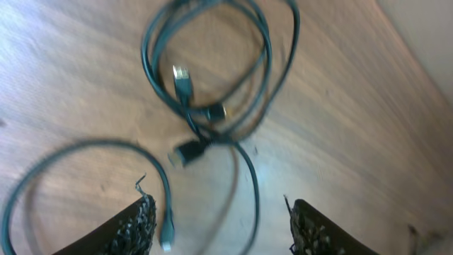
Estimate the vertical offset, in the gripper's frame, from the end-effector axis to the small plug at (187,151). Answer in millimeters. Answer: The up/down offset of the small plug at (187,151) from the tool axis, in the gripper's frame, is 59 mm down.
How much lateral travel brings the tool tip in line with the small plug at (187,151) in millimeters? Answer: The left/right displacement of the small plug at (187,151) relative to the tool tip is 42 mm to the left.
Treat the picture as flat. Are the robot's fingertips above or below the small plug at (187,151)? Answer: In the picture, the robot's fingertips are below the small plug at (187,151).
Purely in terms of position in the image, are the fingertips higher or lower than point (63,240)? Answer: The fingertips are higher in the image.
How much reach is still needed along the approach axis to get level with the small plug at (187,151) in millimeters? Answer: Only counting the approach direction, the small plug at (187,151) is forward of the fingertip plane by 140 mm.
